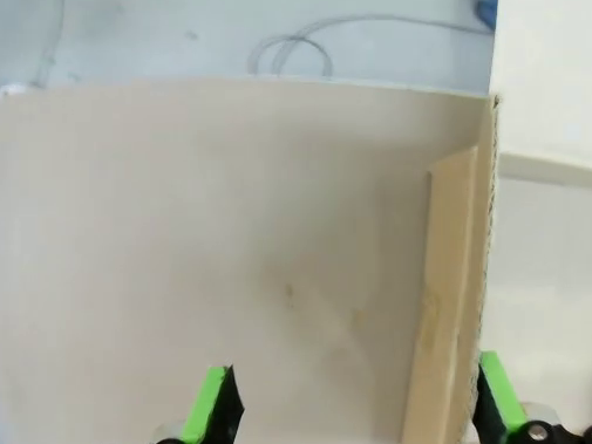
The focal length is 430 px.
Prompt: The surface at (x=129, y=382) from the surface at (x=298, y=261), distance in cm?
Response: 18.7 centimeters

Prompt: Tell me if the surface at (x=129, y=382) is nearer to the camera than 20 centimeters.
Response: no

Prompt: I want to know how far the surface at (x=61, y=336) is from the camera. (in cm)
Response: 34.4 centimeters

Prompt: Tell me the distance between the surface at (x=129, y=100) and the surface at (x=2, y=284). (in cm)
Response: 21.8 centimeters

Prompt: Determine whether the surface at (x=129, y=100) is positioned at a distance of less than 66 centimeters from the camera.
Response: yes

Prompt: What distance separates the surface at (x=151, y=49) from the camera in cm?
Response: 123.4 centimeters

